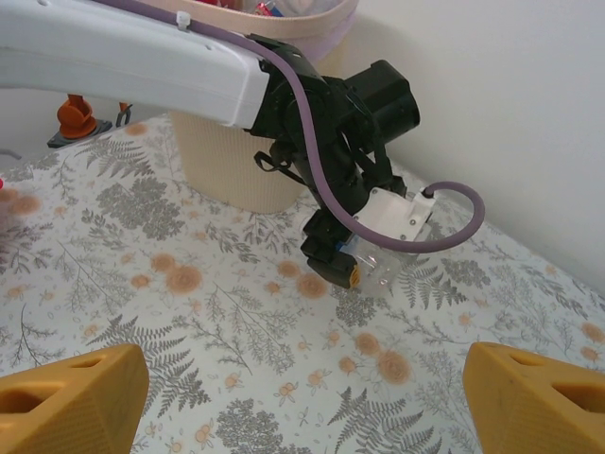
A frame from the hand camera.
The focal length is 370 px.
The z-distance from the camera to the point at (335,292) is 512 mm.
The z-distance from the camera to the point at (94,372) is 75 mm.
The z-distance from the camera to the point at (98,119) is 748 mm.
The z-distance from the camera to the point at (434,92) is 657 mm.
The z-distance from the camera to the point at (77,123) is 719 mm.
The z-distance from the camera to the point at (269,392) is 414 mm.
